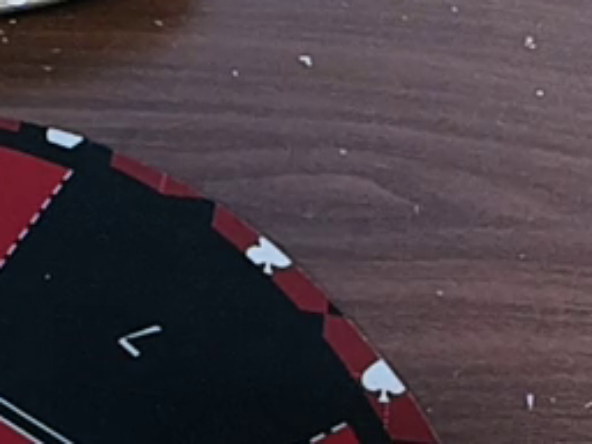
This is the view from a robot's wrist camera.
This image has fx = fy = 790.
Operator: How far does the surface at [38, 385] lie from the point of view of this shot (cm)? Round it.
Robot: 24 centimeters from the camera.
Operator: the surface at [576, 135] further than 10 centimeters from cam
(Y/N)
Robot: Y
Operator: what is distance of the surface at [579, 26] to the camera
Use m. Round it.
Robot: 0.38 meters or so.
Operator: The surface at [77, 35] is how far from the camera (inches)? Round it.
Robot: It's roughly 13 inches from the lens.
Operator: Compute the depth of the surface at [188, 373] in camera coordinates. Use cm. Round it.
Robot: I'd estimate 24 centimeters.
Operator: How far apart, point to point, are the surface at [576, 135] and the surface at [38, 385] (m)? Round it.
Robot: Around 0.24 meters, point to point.
